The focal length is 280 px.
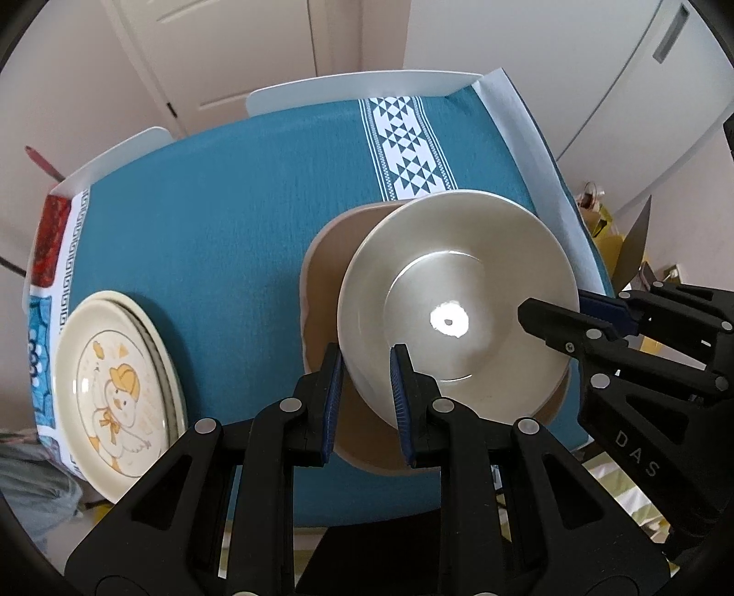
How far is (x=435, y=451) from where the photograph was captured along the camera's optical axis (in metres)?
0.06

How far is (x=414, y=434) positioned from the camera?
0.228 ft

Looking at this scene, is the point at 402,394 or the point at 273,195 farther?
the point at 273,195

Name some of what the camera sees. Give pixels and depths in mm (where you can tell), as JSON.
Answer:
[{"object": "tan wavy-rimmed plate", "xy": [321, 284]}, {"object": "cream bowl", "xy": [459, 294], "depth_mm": 150}, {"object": "teal cloth", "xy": [230, 220], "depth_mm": 188}, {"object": "white patterned runner", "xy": [404, 142]}]

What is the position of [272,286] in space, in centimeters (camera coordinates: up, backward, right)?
(0.6, -17.4, -6.1)

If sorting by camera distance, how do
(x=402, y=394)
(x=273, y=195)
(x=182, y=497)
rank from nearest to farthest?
1. (x=182, y=497)
2. (x=402, y=394)
3. (x=273, y=195)

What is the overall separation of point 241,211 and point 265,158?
2.18 inches

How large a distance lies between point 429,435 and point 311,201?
0.566 ft

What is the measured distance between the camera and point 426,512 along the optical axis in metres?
0.14

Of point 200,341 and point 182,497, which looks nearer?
point 182,497

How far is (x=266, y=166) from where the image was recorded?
8.02 inches

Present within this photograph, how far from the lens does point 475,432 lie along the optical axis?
0.06 m

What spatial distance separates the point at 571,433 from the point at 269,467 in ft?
0.68

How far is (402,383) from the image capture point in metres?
0.09

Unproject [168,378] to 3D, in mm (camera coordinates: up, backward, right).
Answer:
(-56, -150, -135)

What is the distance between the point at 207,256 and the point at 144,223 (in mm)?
93

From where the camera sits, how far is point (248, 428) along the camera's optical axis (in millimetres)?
70

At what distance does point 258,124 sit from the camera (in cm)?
22.2
